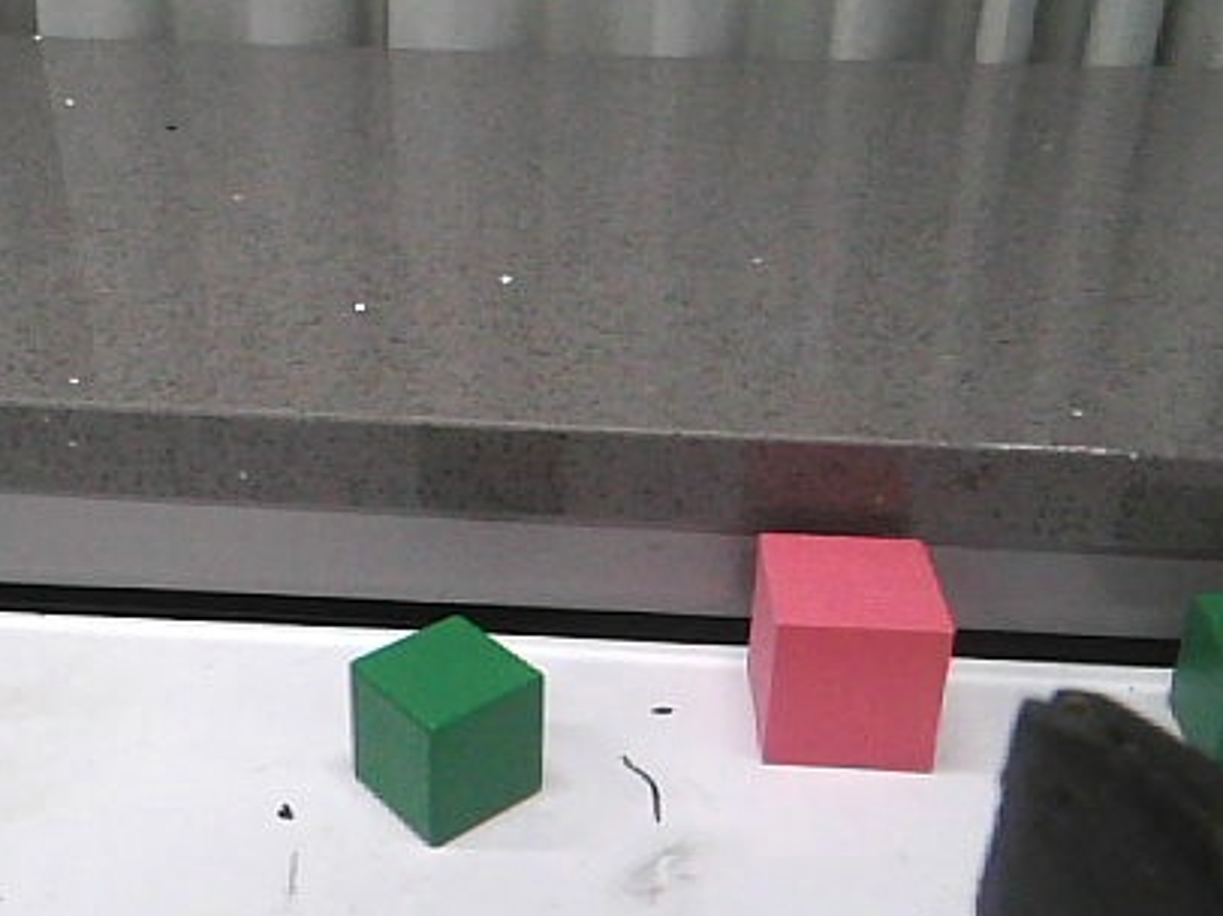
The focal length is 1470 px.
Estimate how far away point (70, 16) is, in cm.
115.4
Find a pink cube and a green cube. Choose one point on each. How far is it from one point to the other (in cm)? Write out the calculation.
Pink cube: at (850, 646), depth ≈ 49.9 cm
Green cube: at (450, 706), depth ≈ 47.5 cm
Offset in the image plane ≈ 13.6 cm
Depth offset = 49.9 - 47.5 = 2.4 cm
Distance = sqrt(offset in the image plane^2 + depth offset^2) = sqrt(13.6^2 + 2.4^2) = 13.8 cm
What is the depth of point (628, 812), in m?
0.503
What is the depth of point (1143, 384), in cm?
58.9
